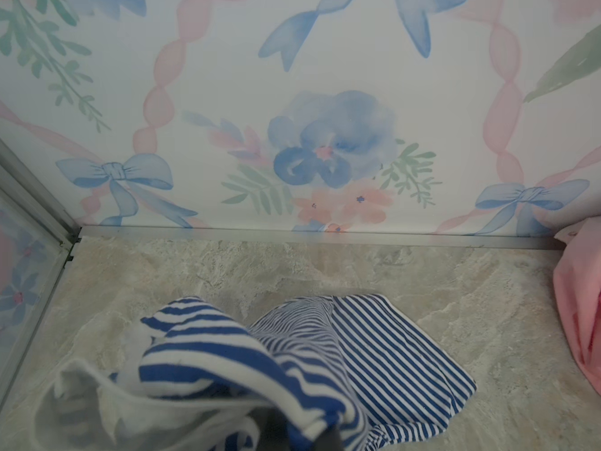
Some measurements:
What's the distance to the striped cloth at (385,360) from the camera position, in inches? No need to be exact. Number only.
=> 14
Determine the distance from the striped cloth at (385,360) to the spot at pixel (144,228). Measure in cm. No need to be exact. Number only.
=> 38
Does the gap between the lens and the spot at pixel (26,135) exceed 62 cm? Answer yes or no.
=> No
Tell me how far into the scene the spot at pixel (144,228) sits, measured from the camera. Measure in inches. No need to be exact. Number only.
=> 18
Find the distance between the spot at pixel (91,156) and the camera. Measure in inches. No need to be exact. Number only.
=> 14
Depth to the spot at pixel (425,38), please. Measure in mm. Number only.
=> 269
